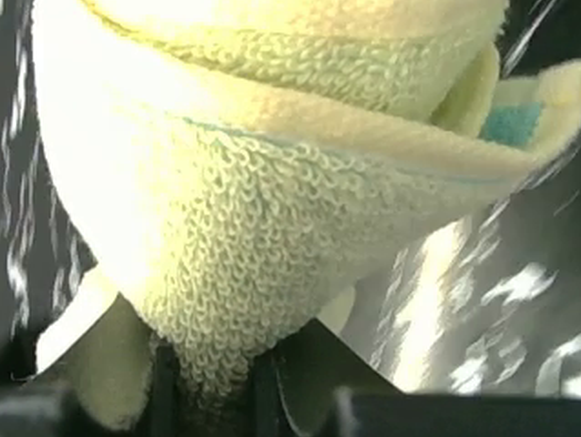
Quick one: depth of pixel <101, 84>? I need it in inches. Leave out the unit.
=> 3.2
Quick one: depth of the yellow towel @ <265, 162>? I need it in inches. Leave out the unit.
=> 3.2
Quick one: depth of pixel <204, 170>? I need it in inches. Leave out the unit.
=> 3.2
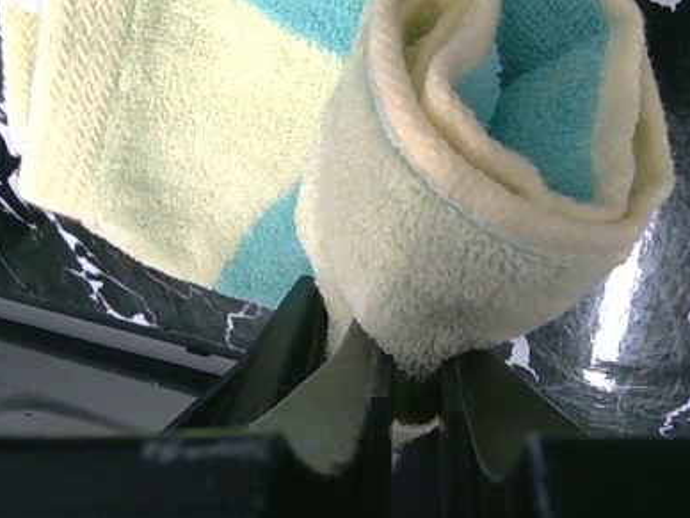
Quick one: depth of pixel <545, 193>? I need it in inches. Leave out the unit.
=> 3.5
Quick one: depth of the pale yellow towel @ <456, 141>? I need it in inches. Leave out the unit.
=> 3.6
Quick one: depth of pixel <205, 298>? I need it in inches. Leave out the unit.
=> 9.9
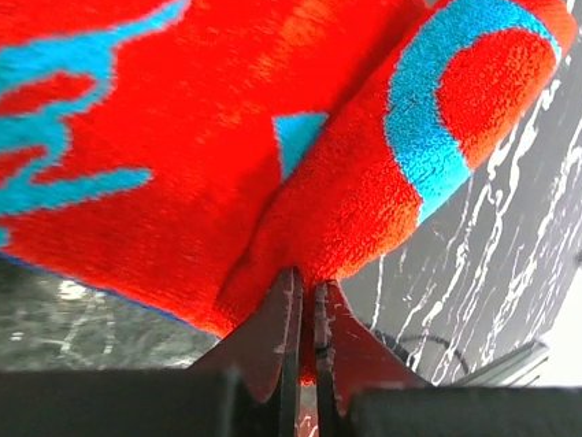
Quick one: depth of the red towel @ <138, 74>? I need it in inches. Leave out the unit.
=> 4.4
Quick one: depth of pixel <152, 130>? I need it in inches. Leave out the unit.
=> 4.7
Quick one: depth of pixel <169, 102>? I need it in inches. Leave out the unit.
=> 4.7
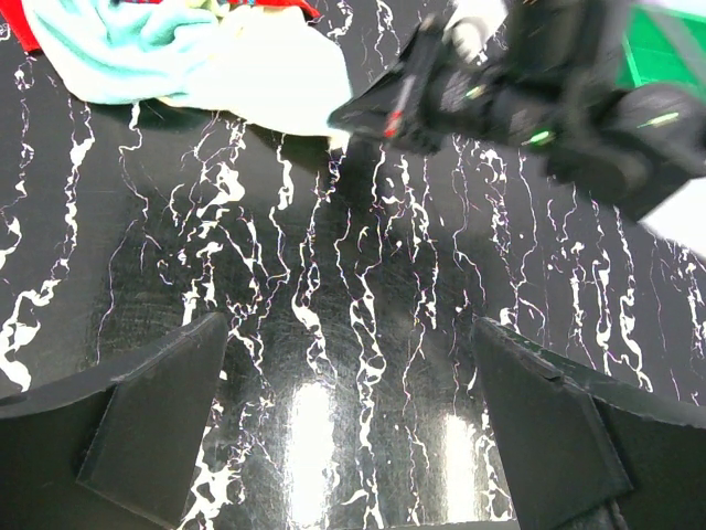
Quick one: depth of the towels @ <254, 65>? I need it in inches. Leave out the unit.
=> 16.2
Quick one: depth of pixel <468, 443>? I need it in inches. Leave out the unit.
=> 16.0
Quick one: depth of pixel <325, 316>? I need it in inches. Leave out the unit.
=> 15.5
